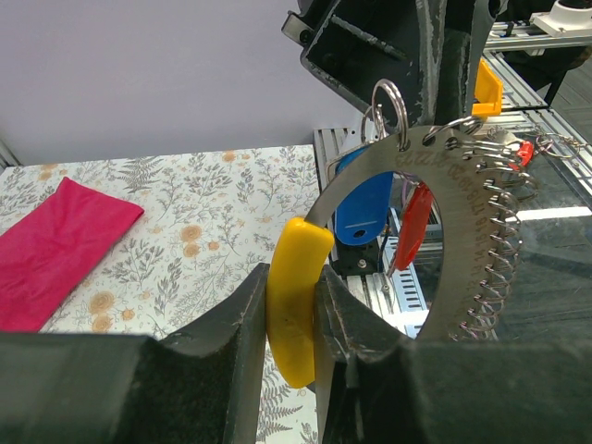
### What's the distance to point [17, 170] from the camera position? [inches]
31.7 inches.

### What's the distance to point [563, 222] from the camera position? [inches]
25.1 inches.

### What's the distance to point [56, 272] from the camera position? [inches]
22.9 inches.

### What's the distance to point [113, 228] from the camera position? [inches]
25.5 inches.

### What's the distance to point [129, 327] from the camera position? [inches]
20.9 inches.

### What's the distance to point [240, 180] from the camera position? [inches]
29.3 inches.

